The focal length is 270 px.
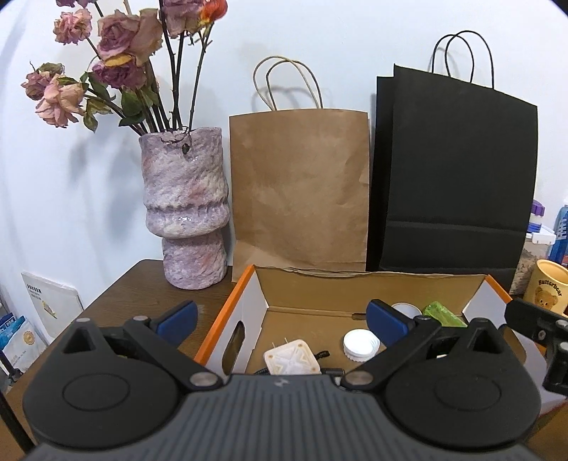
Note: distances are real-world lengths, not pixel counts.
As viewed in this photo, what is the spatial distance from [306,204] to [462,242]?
23.4cm

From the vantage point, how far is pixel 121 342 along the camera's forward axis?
7.8 centimetres

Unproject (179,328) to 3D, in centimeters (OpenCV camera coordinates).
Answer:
(-4.9, 4.4, 11.4)

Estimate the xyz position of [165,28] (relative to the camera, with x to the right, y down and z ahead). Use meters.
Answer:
(-0.130, -0.232, 0.205)

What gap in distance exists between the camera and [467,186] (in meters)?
0.288

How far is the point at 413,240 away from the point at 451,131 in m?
0.156

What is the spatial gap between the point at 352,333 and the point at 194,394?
265 mm

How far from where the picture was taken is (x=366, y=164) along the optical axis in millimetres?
353

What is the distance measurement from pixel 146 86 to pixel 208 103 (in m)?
0.160

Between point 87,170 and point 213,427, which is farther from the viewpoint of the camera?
point 87,170

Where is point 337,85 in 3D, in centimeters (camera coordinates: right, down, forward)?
(8.8, -24.0, 36.5)

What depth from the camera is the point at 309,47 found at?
1.134 feet

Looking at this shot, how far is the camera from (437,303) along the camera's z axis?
0.304 m

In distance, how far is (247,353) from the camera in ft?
0.868

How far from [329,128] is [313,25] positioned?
0.646ft

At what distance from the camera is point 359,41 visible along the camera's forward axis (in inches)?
12.95

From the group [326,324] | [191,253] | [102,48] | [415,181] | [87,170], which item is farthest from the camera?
[87,170]

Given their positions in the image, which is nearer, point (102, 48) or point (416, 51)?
point (102, 48)

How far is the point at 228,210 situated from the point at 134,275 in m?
0.224

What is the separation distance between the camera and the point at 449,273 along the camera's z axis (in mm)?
328

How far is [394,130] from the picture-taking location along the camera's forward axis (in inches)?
11.14

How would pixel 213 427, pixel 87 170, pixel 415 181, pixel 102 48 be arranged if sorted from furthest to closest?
pixel 87 170
pixel 415 181
pixel 102 48
pixel 213 427

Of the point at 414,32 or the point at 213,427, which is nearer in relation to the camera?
the point at 213,427
